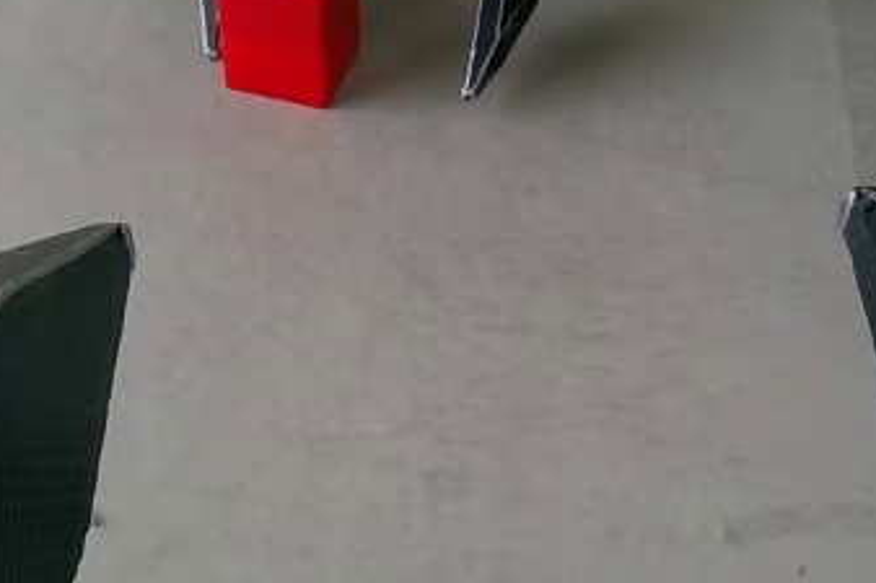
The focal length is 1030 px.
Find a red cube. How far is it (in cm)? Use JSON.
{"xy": [291, 19], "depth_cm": 27.2}
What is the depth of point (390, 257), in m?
0.246
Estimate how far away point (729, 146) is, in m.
0.277
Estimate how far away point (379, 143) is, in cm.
27.5
